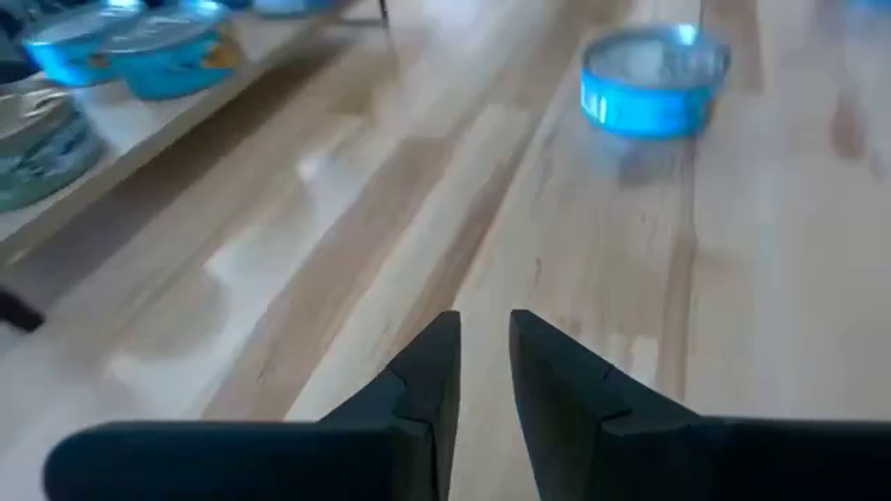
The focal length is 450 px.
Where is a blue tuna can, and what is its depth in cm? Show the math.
Position in the image: (655, 68)
Edges: (582, 82), (723, 82)
Size in the image = 723 - 582 = 141 px
True size ≈ 7.8 cm
Distance from the camera = focal length · true size / size in the image = 450 · 7.8 / 141 = 24.9 cm
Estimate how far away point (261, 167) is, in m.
0.310
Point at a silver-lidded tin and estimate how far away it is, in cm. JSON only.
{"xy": [50, 145], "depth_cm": 23.2}
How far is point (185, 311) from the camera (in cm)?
22.9
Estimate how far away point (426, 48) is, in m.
0.414
